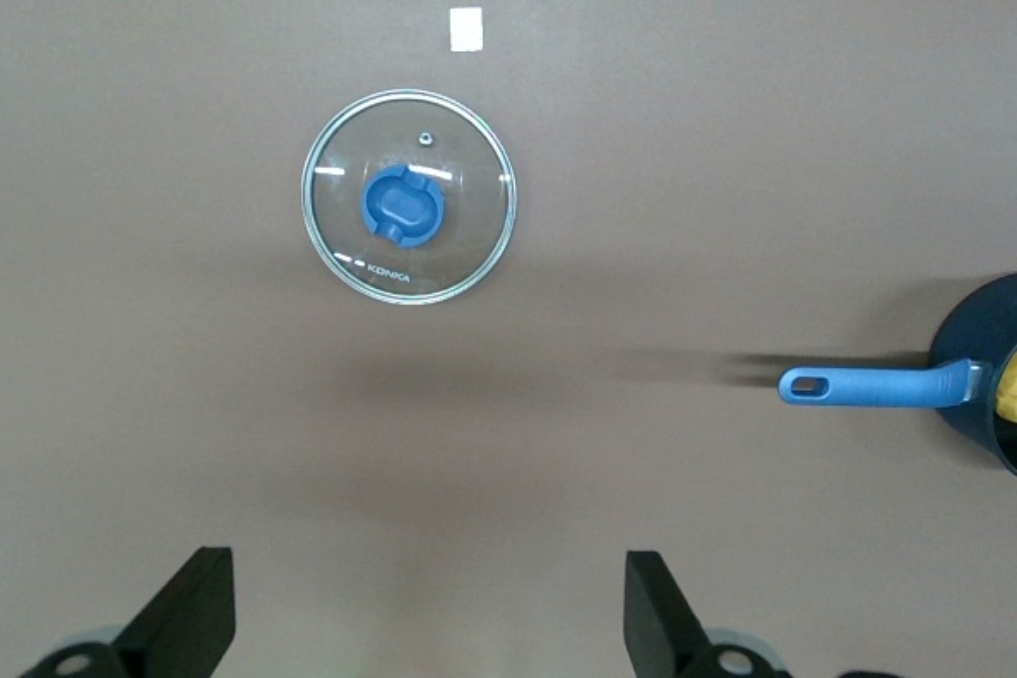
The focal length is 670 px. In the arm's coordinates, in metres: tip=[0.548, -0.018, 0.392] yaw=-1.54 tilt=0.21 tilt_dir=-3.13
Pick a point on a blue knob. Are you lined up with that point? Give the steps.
Blue knob: pixel (403, 201)
Spot straight below the gripper: (461, 246)
Gap right in the image ≈ -0.042 m
Gap up in the image ≈ 0.041 m
Image right, in the arm's axes = (cos(yaw), sin(yaw)) = (cos(-1.54), sin(-1.54)) = (0.031, -1.000)
Image up, in the arm's axes = (-sin(yaw), cos(yaw)) = (1.000, 0.031)
Move = gap right × image right + gap up × image up = -0.042 × (0.031, -1.000) + 0.041 × (1.000, 0.031) = (0.040, 0.043) m
New position = tip + move = (0.548, -0.018) + (0.040, 0.043) = (0.588, 0.025) m
Distance to move = √(0.040² + 0.043²) = 0.059 m
Lined up (within 0.02 m)? 0.059 ≥ 0.02, so no
